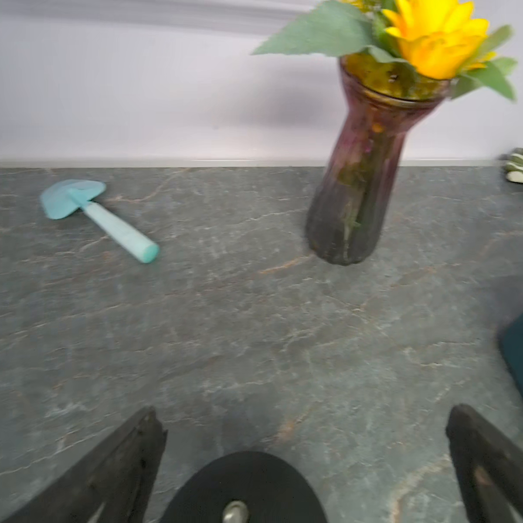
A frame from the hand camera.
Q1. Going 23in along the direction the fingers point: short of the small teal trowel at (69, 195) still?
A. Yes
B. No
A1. B

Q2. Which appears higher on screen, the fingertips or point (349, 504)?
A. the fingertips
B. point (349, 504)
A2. A

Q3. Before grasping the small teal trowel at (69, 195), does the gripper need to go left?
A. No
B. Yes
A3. B

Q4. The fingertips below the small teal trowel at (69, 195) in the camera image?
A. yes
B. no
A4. A

